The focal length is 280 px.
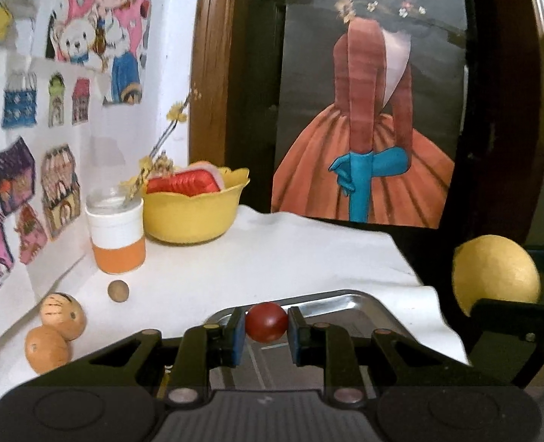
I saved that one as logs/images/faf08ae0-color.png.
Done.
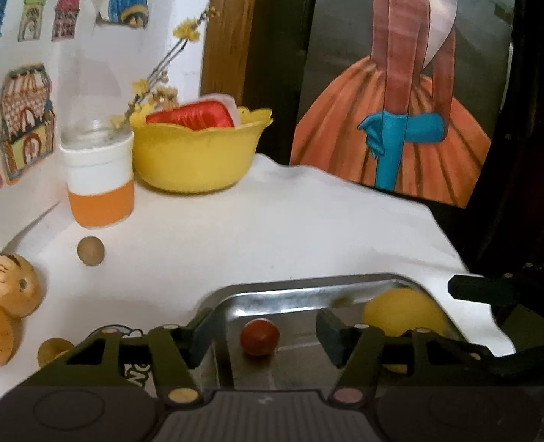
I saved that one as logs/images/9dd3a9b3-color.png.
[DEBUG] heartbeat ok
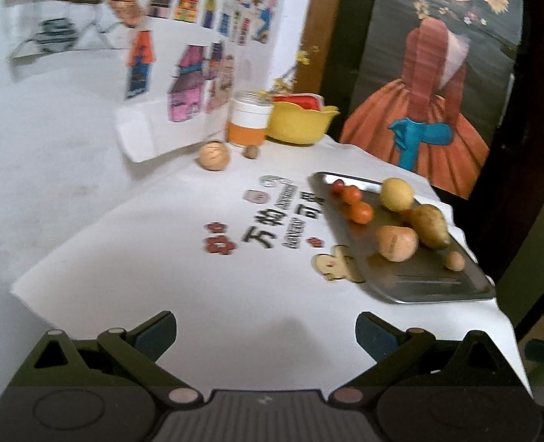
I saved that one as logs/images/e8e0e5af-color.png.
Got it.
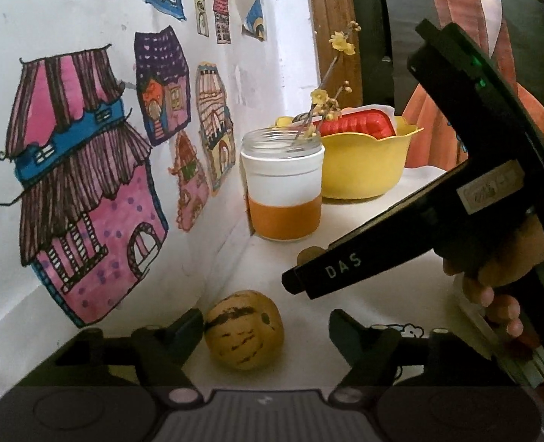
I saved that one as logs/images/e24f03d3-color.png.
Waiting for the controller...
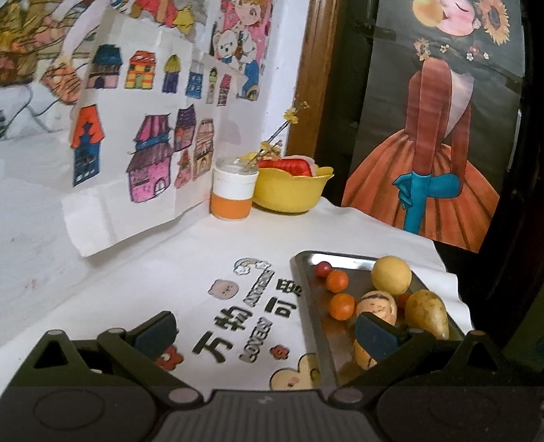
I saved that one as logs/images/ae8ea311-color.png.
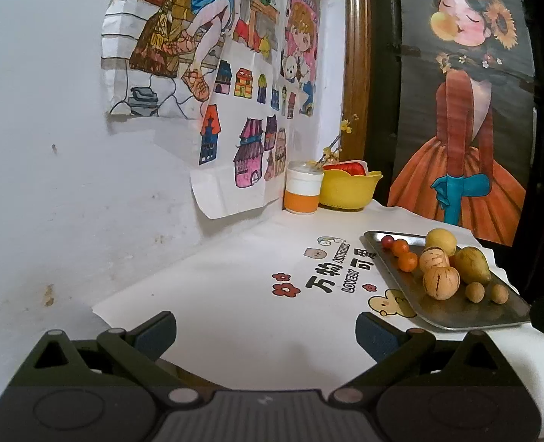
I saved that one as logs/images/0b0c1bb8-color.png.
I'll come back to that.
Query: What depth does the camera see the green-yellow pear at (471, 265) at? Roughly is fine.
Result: 326 mm.
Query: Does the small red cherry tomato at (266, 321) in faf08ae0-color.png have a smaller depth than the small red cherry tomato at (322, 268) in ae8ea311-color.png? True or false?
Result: True.
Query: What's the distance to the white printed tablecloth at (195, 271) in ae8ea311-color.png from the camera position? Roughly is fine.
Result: 350 mm.
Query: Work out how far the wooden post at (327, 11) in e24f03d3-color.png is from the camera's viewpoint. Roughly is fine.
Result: 395 mm.
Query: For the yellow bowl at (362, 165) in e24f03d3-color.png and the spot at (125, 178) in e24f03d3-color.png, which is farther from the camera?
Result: The yellow bowl at (362, 165) in e24f03d3-color.png.
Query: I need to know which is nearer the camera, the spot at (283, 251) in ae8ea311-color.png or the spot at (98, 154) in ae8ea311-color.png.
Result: The spot at (98, 154) in ae8ea311-color.png.
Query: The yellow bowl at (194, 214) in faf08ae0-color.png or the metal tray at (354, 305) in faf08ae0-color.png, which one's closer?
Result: The metal tray.
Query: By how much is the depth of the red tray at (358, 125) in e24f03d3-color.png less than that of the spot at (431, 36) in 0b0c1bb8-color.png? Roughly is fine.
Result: 449 mm.
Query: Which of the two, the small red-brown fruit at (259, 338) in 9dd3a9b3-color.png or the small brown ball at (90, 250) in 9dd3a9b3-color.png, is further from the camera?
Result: The small brown ball.
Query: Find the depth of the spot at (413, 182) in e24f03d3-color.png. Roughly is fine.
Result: 422 mm.
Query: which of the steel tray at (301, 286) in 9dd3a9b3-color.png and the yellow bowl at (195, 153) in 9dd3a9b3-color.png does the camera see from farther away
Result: The yellow bowl.
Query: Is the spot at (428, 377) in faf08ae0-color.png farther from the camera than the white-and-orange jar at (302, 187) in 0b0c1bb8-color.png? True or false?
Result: False.
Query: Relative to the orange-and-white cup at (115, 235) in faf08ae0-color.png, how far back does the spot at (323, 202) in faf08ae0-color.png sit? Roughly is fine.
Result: 517 mm.
